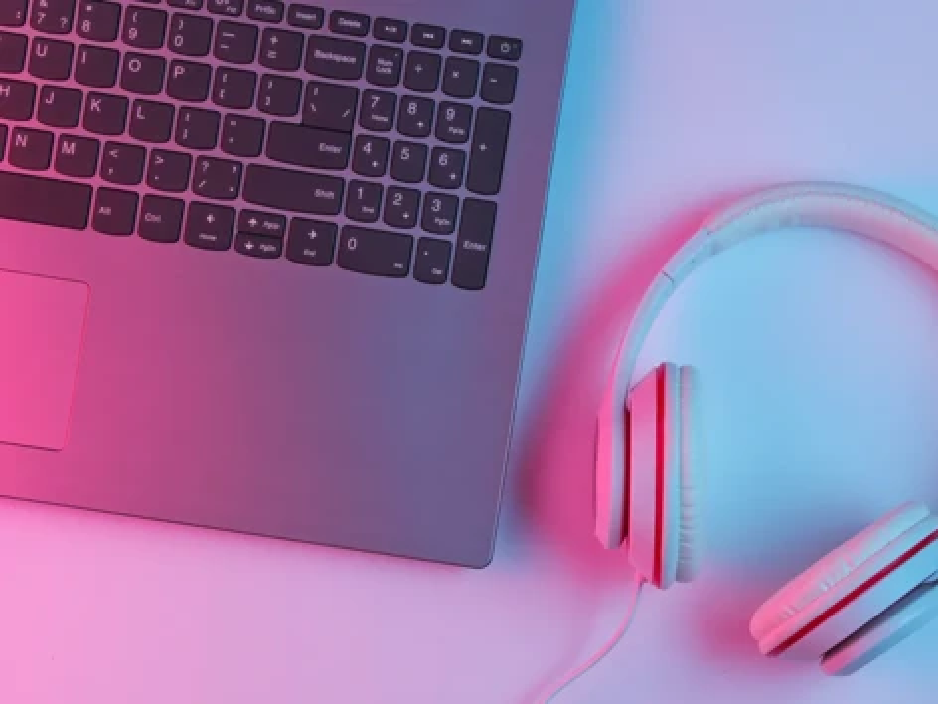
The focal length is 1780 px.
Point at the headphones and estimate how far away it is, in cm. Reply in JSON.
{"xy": [873, 557], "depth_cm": 68.6}
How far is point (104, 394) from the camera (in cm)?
72.6
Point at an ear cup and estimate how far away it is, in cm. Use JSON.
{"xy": [853, 583], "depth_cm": 68.5}
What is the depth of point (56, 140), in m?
0.719
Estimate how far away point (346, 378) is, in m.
0.723
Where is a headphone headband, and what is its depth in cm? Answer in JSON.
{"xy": [873, 227], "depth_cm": 72.4}
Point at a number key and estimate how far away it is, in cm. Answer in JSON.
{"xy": [374, 251], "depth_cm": 72.0}
